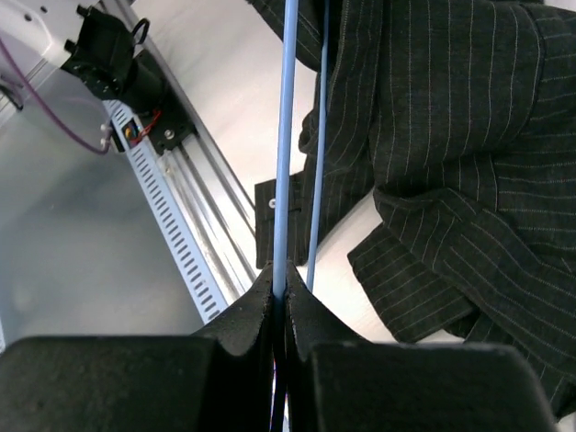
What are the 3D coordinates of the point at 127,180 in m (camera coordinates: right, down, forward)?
(-0.244, -0.054, 0.545)

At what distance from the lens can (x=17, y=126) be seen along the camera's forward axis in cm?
69.8

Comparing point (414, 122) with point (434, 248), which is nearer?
point (414, 122)

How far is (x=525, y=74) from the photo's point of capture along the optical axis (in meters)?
0.26

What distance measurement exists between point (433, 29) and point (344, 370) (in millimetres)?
275

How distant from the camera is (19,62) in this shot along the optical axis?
2.284 feet

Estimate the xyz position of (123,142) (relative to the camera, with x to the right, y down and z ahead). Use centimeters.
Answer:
(-26.1, -11.7, 56.9)

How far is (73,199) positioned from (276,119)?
369 millimetres

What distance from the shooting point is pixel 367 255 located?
36.7 cm

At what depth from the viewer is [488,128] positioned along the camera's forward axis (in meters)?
0.28

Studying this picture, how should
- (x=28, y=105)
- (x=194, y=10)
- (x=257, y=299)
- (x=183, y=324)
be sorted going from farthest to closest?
1. (x=28, y=105)
2. (x=194, y=10)
3. (x=183, y=324)
4. (x=257, y=299)

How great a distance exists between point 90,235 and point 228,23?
1.262 ft

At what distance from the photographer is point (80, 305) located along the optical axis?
1.714 ft

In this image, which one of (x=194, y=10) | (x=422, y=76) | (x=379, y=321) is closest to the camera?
(x=422, y=76)

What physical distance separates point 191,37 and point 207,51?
0.05m

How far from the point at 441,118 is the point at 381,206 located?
10.5 centimetres

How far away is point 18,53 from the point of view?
0.69 metres

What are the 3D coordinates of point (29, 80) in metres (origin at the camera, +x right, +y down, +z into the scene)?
(-0.516, -0.271, 0.713)

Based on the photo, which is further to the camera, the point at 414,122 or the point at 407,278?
the point at 407,278

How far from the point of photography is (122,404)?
0.099 feet

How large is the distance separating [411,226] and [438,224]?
25 mm

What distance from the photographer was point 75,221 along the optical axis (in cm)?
56.8
